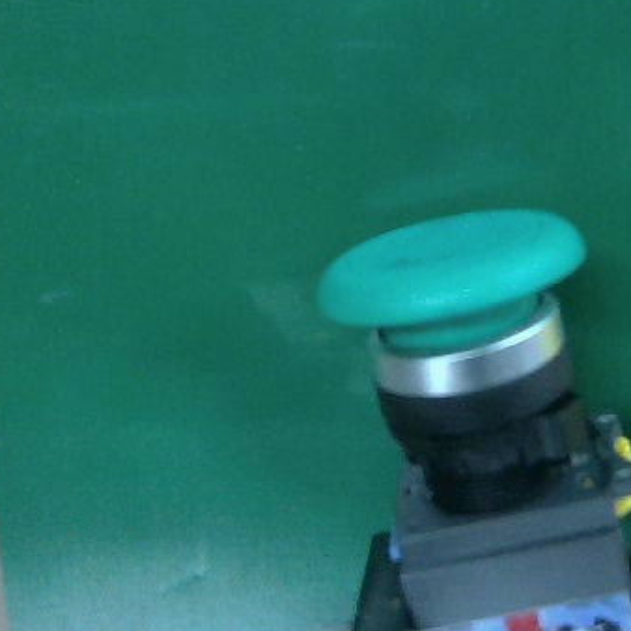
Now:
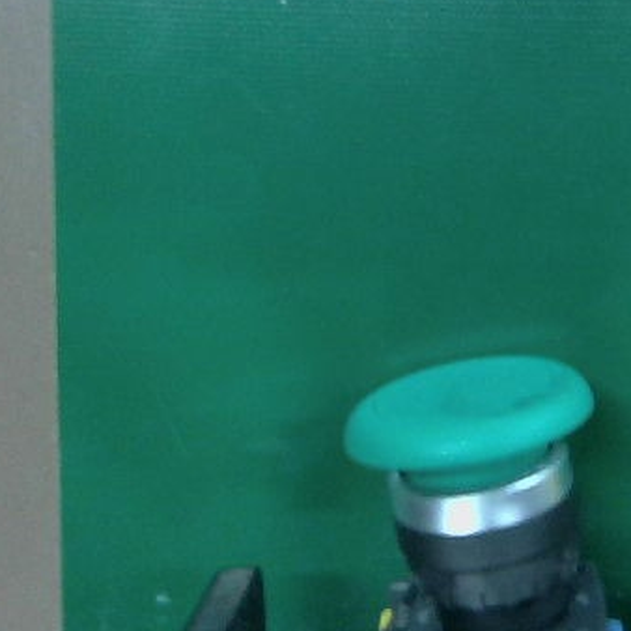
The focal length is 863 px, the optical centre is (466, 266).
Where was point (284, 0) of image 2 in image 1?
out of view
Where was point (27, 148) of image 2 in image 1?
out of view
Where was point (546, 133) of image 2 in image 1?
out of view
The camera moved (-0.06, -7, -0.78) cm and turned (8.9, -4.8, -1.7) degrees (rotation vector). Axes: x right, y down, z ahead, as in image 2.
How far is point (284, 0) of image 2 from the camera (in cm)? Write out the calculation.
In image 1: out of view, so can't triangulate
Depth ≈ 14.3 cm
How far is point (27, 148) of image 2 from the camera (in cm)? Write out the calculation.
In image 1: out of view, so can't triangulate
Depth ≈ 22.4 cm
